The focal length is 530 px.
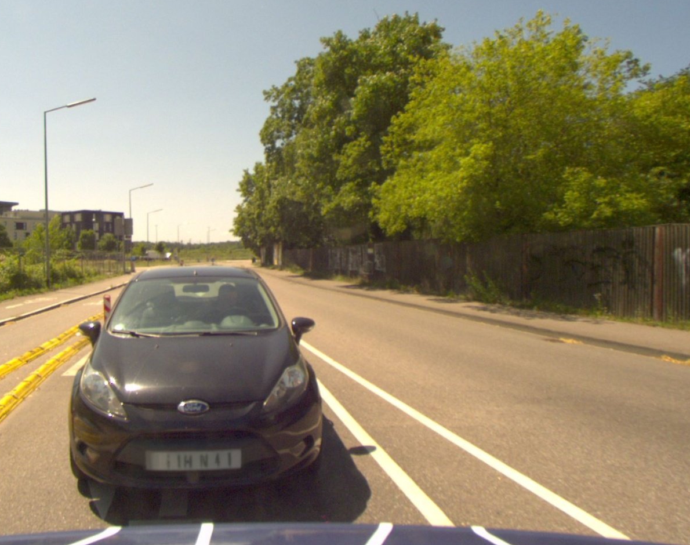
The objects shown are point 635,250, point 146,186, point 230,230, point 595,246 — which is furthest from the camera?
point 230,230

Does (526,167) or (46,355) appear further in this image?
(526,167)

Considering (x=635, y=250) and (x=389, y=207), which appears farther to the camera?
(x=389, y=207)

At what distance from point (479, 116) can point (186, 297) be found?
1271 centimetres

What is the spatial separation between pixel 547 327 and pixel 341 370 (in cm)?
681

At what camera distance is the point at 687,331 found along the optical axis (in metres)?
12.1

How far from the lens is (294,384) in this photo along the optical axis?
3.58 m

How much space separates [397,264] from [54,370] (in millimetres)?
18725

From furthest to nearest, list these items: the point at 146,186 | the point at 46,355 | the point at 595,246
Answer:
the point at 146,186 → the point at 595,246 → the point at 46,355

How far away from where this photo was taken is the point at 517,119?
1612cm

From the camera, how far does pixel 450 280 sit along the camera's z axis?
20429 millimetres

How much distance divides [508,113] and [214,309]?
13.3 meters

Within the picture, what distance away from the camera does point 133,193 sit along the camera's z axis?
4913cm

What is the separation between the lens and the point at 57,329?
11.3 meters

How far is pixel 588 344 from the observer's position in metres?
11.1

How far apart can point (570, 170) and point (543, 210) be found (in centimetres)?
198

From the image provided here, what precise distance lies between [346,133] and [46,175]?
13.7m

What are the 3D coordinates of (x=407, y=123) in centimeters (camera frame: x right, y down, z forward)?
(197, -542, 2033)

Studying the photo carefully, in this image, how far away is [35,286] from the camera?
814 inches

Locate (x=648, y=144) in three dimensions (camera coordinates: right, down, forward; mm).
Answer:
(8315, -3746, 18062)

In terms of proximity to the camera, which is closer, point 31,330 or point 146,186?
point 31,330

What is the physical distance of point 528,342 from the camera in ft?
39.1

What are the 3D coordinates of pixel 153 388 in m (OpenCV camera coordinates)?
(-1.18, 0.71, 3.05)
